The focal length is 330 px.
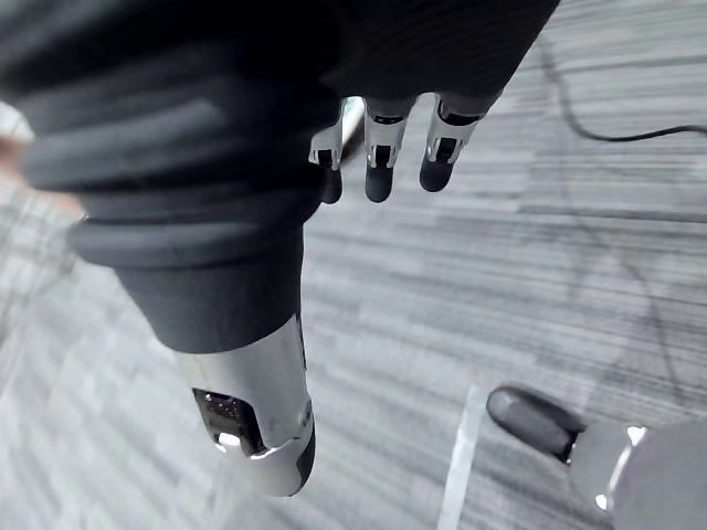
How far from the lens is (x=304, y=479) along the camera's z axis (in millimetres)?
89

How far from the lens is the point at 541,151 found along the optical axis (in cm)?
62.4

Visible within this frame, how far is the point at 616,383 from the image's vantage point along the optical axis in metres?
0.471

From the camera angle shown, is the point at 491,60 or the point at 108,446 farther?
the point at 108,446

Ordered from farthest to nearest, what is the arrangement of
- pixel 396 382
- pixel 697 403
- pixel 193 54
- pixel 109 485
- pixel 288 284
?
pixel 109 485
pixel 396 382
pixel 697 403
pixel 288 284
pixel 193 54

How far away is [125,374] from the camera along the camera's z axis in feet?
3.710

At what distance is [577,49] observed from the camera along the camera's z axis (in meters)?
0.645

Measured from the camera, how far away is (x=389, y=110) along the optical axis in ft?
0.415

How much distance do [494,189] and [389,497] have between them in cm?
59.5

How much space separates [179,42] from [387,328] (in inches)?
25.74

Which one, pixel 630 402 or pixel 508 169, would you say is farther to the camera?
pixel 508 169

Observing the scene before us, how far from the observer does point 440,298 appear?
2.082 ft

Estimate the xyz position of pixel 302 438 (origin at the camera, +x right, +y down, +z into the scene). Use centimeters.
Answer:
(-1.0, 3.8, 7.9)

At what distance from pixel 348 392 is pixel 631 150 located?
652 mm

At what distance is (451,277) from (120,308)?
1.267 metres

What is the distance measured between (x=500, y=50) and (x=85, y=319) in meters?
1.796

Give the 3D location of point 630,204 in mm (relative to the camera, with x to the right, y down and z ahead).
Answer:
(454, -117, 526)

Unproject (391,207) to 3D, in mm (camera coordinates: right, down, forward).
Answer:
(107, -162, 755)

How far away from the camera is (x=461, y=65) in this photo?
64 mm

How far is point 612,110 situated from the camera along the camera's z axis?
0.578 meters

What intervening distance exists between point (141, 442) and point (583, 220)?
1.209 meters

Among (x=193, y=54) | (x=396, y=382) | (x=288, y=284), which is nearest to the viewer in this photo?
(x=193, y=54)

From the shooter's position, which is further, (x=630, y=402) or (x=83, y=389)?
(x=83, y=389)
